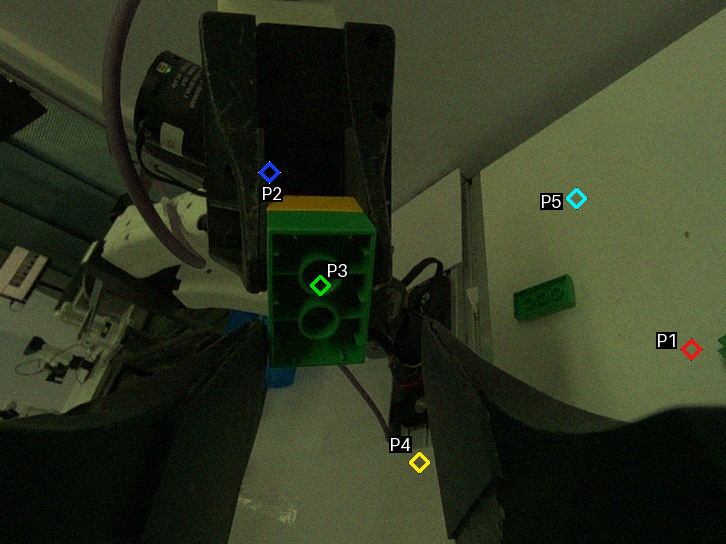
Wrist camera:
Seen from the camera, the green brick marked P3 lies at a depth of 134 mm.
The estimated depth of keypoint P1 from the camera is 340 mm.
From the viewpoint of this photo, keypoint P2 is 200 mm away.
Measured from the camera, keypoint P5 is 498 mm away.
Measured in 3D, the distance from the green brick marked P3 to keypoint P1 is 341 mm.
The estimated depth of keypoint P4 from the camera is 493 mm.
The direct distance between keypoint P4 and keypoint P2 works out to 401 mm.
